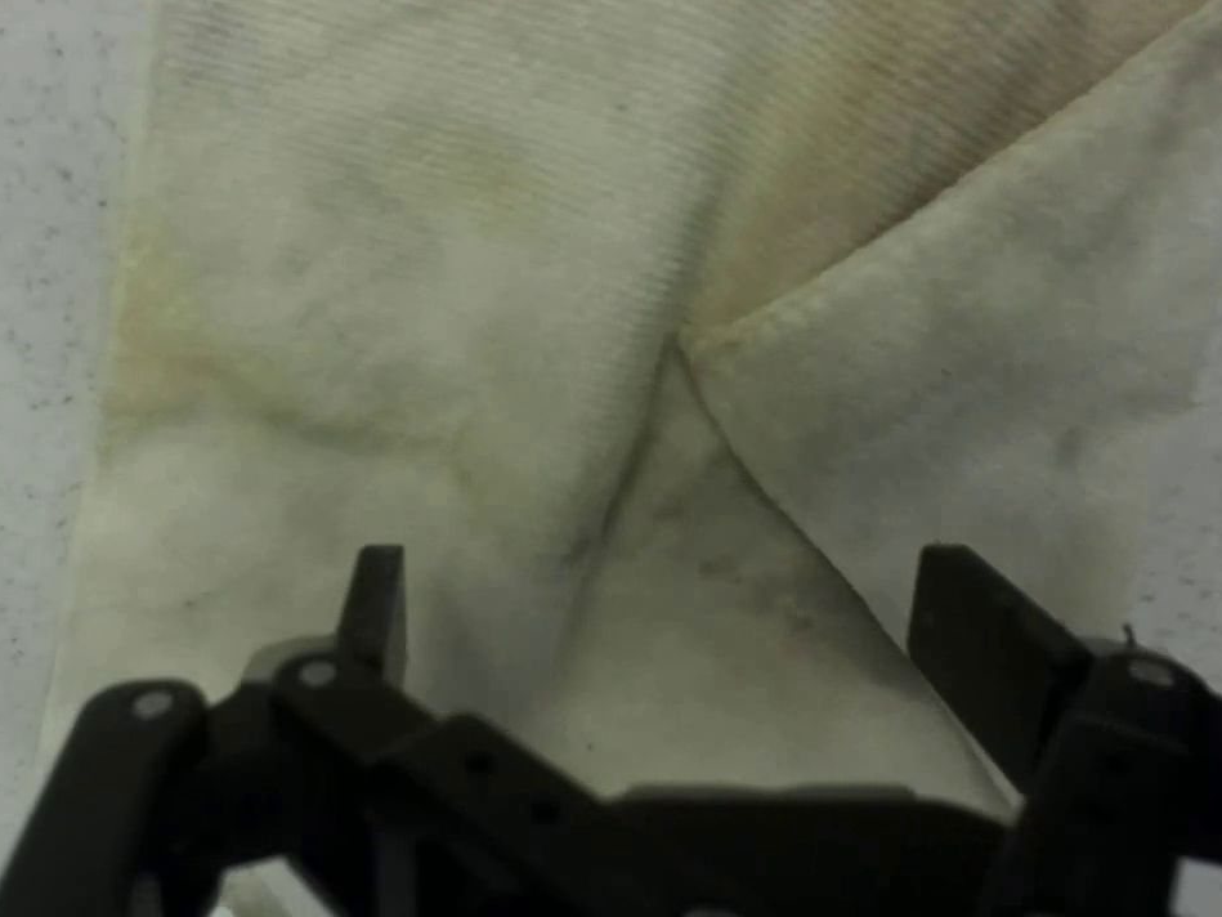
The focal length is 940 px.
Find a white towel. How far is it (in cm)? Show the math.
Pixel: (744, 264)
Edges: (112, 346), (1188, 403)
Apparent size = sqrt((1188 - 112)^2 + (403 - 346)^2) = 1078 px
Actual size: about 20.2 cm
Distance = focal length * actual size / apparent size = 940 * 20.2 / 1078 = 17.6 cm
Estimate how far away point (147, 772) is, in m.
0.10
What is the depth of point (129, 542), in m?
0.20
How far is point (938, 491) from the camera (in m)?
0.18
